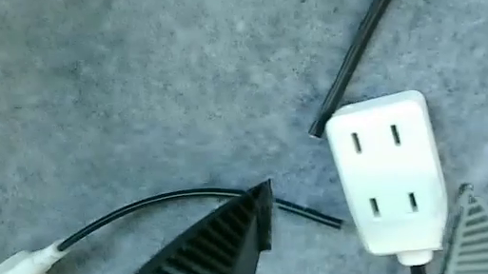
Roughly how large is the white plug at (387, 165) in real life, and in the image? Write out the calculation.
True size ≈ 5.7 cm
Opposite edges: (372, 100), (410, 265)
Apparent size = √((410 − 372)² + (265 − 100)²) = 169 px
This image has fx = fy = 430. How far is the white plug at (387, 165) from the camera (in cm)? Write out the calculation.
Depth = focal length × true size ÷ apparent size = 430 × 5.7 ÷ 169 = 14.5 cm
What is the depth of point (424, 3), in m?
0.136
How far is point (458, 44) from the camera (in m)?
0.136
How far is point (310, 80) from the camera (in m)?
0.152
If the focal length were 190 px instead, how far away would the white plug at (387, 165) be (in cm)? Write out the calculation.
Depth = focal length × true size ÷ apparent size = 190 × 5.7 ÷ 169 = 6.4 cm
